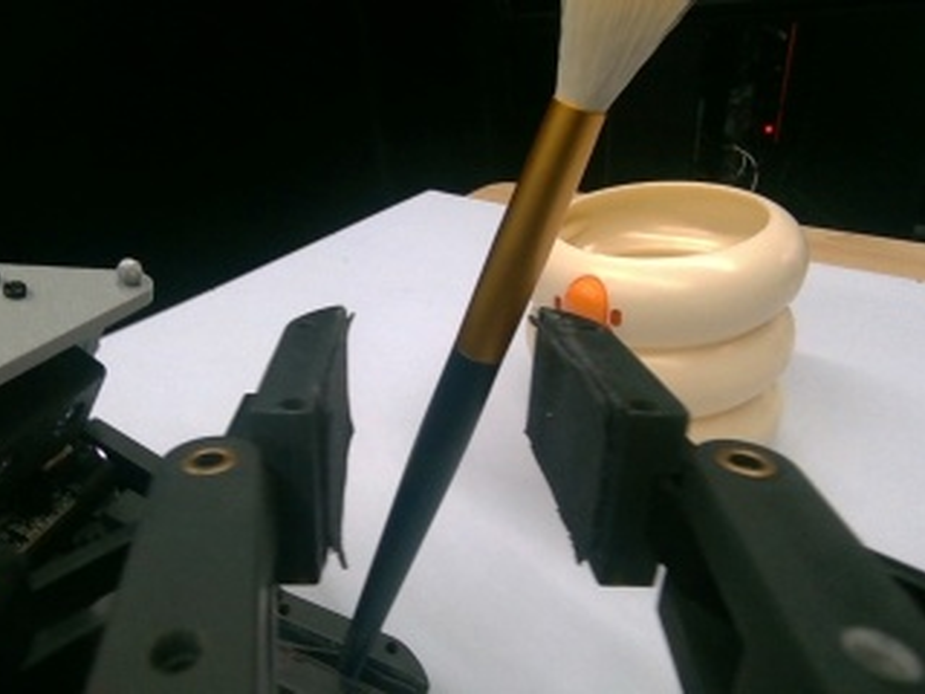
(1) Longest side of the gold ferrule — how long?
Solution: I'd say 4 cm.
(2) Say the depth of the gold ferrule.
Solution: Roughly 7 cm.
(3) Find the distance between the pale bristle tuft and the camera.
Solution: Its depth is about 7 cm.
